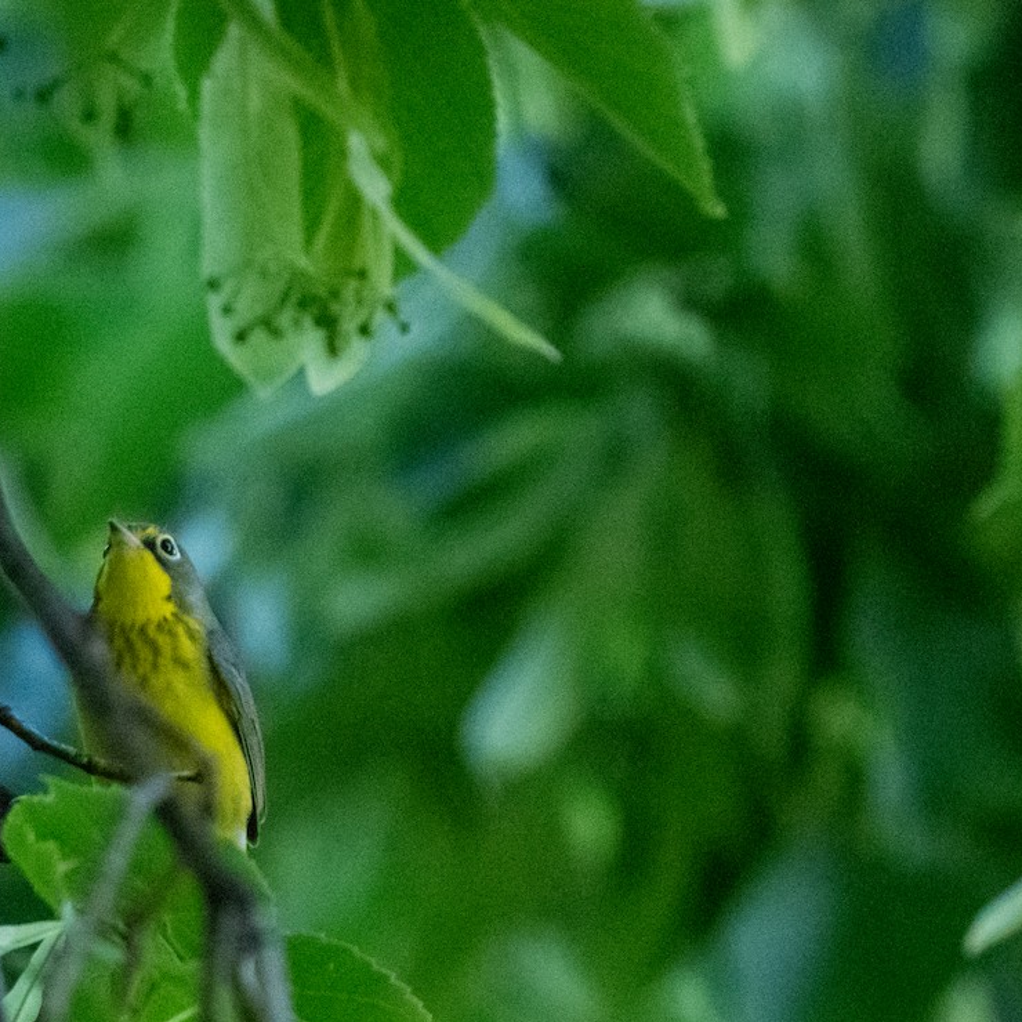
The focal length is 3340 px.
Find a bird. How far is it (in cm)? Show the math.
Location: (181, 678)
Edge pixels: (111, 519), (247, 844)
Span in pixels = √((247 - 111)² + (844 - 519)²) = 352 px
True span ≈ 9.5 cm
Distance from the camera = focal length · true span / span in pixels = 3340 · 9.5 / 352 = 90.1 cm
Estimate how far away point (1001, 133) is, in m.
1.190
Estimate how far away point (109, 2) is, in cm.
60.7
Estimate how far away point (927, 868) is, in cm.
116.1
